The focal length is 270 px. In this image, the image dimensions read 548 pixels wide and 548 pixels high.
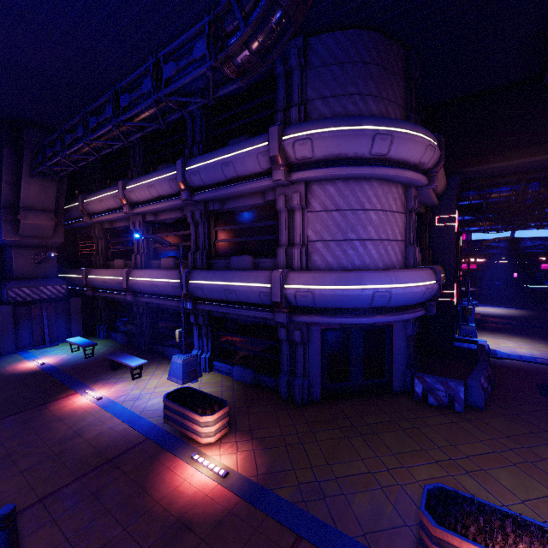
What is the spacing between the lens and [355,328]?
1001 centimetres

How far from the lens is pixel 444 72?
11.3m

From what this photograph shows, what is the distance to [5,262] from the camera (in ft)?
56.0

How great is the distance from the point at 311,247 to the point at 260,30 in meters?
5.89

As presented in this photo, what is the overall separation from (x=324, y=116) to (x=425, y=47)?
497 centimetres

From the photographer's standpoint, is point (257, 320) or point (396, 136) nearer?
point (396, 136)

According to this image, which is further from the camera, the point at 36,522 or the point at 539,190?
the point at 539,190

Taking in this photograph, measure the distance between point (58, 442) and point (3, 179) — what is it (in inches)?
595

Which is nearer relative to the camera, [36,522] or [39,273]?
[36,522]

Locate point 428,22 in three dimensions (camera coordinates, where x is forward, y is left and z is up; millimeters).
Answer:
(8891, -5015, 8154)

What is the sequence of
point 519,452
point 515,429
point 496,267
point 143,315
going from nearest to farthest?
point 519,452 → point 515,429 → point 143,315 → point 496,267

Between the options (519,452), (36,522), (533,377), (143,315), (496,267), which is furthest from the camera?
(496,267)

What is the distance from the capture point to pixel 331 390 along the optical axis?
9.98 meters

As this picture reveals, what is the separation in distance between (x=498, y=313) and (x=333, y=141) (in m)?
25.2

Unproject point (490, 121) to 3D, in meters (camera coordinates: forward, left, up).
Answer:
(12.61, -9.95, 7.03)

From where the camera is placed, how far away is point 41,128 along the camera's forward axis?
1523 centimetres

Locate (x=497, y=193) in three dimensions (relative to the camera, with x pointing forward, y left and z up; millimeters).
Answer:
(15492, -12660, 4527)

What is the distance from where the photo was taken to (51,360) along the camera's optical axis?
1432 cm

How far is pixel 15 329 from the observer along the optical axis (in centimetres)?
1577

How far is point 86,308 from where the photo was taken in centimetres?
2081

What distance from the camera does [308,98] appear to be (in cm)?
916

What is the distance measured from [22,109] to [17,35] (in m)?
5.80

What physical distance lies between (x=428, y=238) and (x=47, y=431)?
17.5 metres
